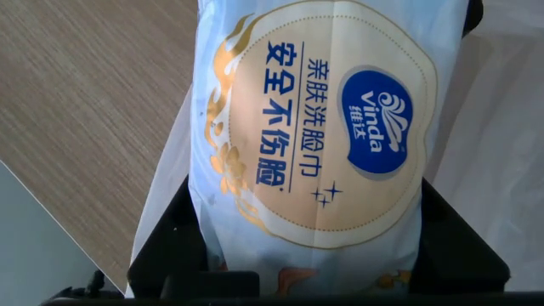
Compare the depth of the point at (181, 12) and the point at (22, 166); which is closer to the camera? Use a full sentence.
Answer: Of the point at (181, 12) and the point at (22, 166), the shallower in depth is the point at (22, 166).
depth of the point at (62, 34)
Report lengths in metres. Roughly is fine. Use a full sentence.
Answer: The distance between the lens and the point at (62, 34) is 0.24 meters.
What's the range from the camera to the point at (34, 123), in metres? Roughly is fine. Use a full sentence.
Answer: Measured from the camera, the point at (34, 123) is 0.22 meters away.
